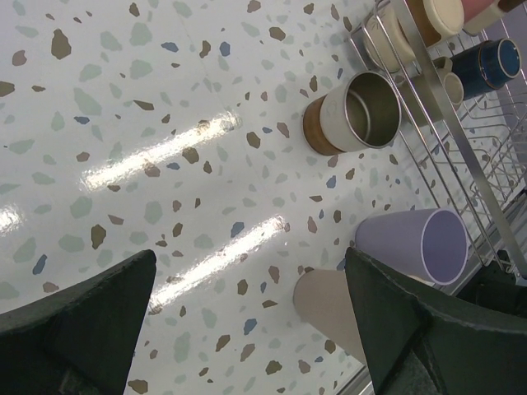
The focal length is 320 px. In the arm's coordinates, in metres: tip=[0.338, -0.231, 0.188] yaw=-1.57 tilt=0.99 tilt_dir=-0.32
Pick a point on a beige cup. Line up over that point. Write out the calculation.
Beige cup: at (321, 298)
Where the gripper would land: (177, 237)
Offset right in the picture ≈ 0.127 m
Offset up in the picture ≈ -0.059 m
Picture right, in the arm's axes = (cos(yaw), sin(yaw)) = (cos(-1.57), sin(-1.57)) = (0.001, -1.000)
Picture up, in the arm's axes = (-sin(yaw), cos(yaw)) = (1.000, 0.001)
Move = offset right · picture right + offset up · picture up = 0.127 · (0.001, -1.000) + (-0.059) · (1.000, 0.001) = (-0.059, -0.127) m
Goal = tip + move = (0.338, -0.231) + (-0.059, -0.127) = (0.279, -0.358) m
Distance to move = √((-0.059)² + (-0.127)²) = 0.140 m
Lined up to begin with (within 0.02 m)? 0.140 ≥ 0.02, so no
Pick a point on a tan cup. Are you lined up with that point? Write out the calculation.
Tan cup: at (357, 117)
Where the gripper would land: (177, 237)
Offset right in the picture ≈ 0.198 m
Offset up in the picture ≈ 0.138 m
Picture right, in the arm's axes = (cos(yaw), sin(yaw)) = (cos(-1.57), sin(-1.57)) = (0.001, -1.000)
Picture up, in the arm's axes = (-sin(yaw), cos(yaw)) = (1.000, 0.001)
Move = offset right · picture right + offset up · picture up = 0.198 · (0.001, -1.000) + 0.138 · (1.000, 0.001) = (0.138, -0.198) m
Goal = tip + move = (0.338, -0.231) + (0.138, -0.198) = (0.476, -0.429) m
Distance to move = √(0.138² + (-0.198)²) = 0.241 m
Lined up (within 0.02 m)? 0.241 ≥ 0.02, so no
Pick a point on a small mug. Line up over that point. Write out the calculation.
Small mug: at (491, 63)
Where the gripper would land: (177, 237)
Offset right in the picture ≈ 0.351 m
Offset up in the picture ≈ 0.209 m
Picture right, in the arm's axes = (cos(yaw), sin(yaw)) = (cos(-1.57), sin(-1.57)) = (0.001, -1.000)
Picture up, in the arm's axes = (-sin(yaw), cos(yaw)) = (1.000, 0.001)
Move = offset right · picture right + offset up · picture up = 0.351 · (0.001, -1.000) + 0.209 · (1.000, 0.001) = (0.209, -0.351) m
Goal = tip + move = (0.338, -0.231) + (0.209, -0.351) = (0.547, -0.582) m
Distance to move = √(0.209² + (-0.351)²) = 0.409 m
Lined up to begin with (within 0.02 m)? 0.409 ≥ 0.02, so no
